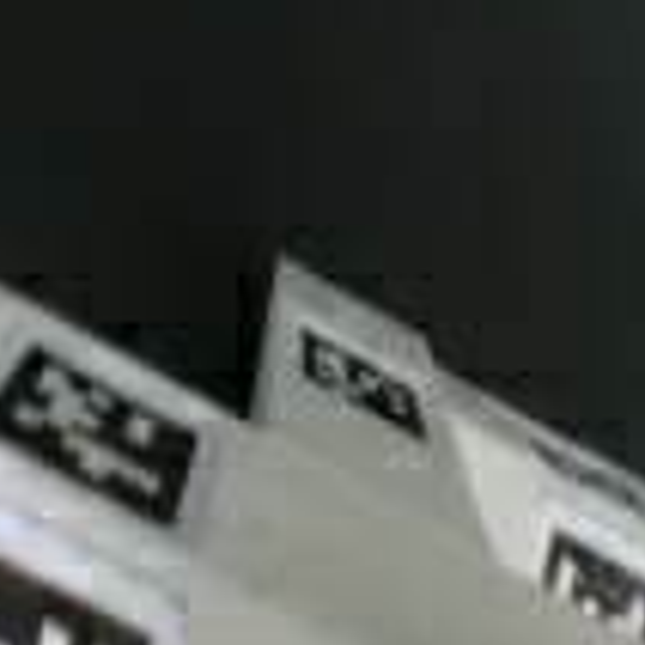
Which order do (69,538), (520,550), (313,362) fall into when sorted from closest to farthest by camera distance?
1. (69,538)
2. (313,362)
3. (520,550)

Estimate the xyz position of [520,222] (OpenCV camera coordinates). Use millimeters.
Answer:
(37, -11, 184)

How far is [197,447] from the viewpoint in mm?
101

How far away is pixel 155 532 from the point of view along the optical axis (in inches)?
3.54

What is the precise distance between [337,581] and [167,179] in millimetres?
96

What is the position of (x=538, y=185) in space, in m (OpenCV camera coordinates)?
(0.041, -0.014, 0.183)

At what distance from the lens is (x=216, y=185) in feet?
0.598

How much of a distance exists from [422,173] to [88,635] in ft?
0.351

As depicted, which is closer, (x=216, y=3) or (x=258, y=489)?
(x=258, y=489)

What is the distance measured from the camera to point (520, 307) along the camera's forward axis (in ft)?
0.610

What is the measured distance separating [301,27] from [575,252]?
0.057m

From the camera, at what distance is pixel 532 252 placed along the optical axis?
185mm

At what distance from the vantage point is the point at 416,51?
180 mm

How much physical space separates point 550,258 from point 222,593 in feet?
0.366

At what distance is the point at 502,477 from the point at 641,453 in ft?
0.125

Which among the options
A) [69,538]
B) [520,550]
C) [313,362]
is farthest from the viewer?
[520,550]

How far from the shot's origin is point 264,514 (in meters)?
0.099

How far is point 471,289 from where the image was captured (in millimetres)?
185

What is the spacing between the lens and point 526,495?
0.169 metres

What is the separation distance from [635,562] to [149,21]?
10.4 centimetres

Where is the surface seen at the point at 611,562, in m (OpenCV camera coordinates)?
(0.051, 0.024, 0.170)

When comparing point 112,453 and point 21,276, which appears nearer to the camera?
point 112,453
